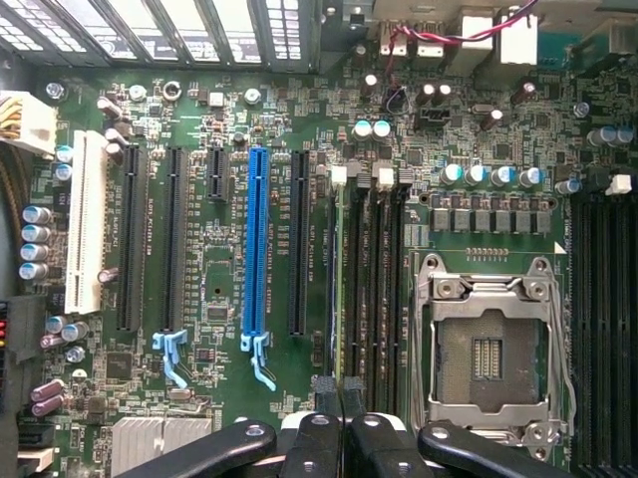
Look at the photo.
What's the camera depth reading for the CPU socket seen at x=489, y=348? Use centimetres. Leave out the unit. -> 19.7
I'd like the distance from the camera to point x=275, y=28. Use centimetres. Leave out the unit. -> 16.5
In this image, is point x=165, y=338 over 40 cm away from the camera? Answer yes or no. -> No
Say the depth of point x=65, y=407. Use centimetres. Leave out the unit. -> 19.3
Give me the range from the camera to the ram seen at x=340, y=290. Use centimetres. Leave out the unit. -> 19.3
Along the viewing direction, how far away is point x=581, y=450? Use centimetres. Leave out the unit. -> 19.5
